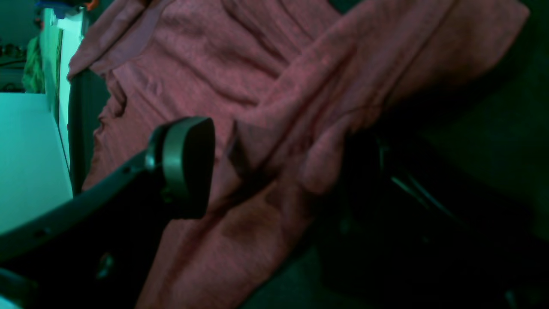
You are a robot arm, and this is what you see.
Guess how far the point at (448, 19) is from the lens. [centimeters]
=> 6.5 centimeters.
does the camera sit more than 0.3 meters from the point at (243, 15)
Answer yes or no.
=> No.
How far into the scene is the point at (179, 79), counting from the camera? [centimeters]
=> 20.6 centimeters.
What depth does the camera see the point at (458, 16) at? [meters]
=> 0.064 meters.
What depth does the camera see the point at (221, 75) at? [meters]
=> 0.161 meters.
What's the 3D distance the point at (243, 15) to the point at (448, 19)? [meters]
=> 0.117 meters.
